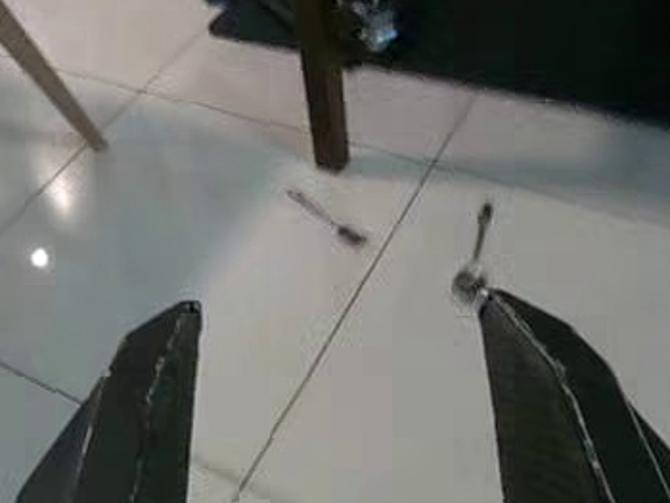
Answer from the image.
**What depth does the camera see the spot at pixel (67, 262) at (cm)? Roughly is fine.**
102

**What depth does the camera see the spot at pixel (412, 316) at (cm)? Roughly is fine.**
92

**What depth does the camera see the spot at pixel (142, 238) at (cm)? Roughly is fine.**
104

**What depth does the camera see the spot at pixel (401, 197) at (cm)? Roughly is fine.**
105

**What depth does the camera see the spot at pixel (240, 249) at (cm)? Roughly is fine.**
101

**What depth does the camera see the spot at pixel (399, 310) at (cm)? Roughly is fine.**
93

